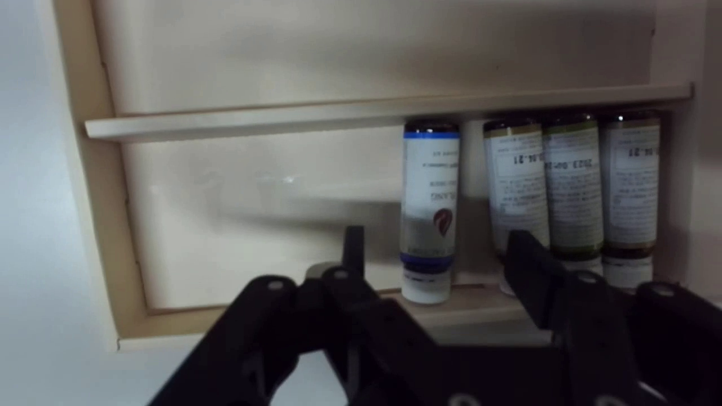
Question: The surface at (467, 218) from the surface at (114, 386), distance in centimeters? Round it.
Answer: about 19 centimetres

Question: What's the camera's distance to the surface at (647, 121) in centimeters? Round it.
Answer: about 17 centimetres

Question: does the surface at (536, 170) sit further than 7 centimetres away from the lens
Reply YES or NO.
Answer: YES

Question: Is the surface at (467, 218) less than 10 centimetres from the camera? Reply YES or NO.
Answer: NO

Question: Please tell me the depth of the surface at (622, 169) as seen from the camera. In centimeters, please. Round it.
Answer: about 18 centimetres

